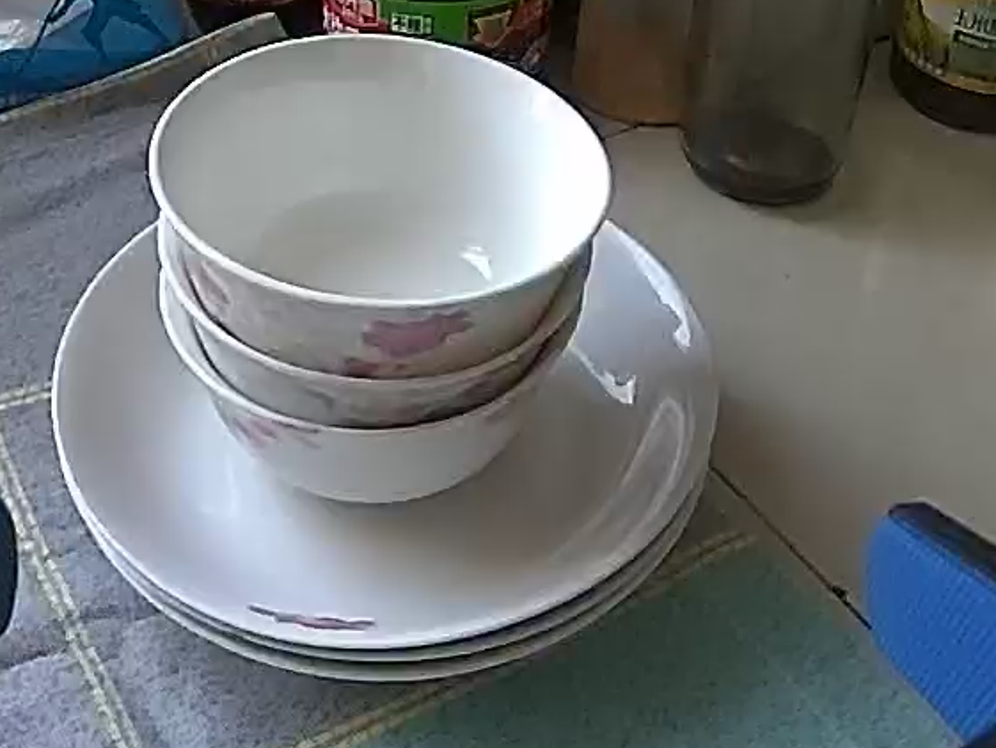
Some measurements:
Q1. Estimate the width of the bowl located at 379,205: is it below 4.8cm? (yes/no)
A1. No

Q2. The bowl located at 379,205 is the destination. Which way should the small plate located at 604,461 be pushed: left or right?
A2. Left

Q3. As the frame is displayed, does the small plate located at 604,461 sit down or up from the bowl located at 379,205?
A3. Down

